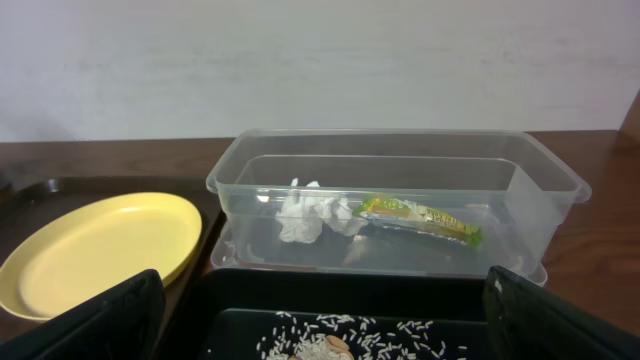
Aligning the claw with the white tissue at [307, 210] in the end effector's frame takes 10 millimetres left and 73 millimetres down.
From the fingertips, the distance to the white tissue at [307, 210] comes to 191 millimetres.
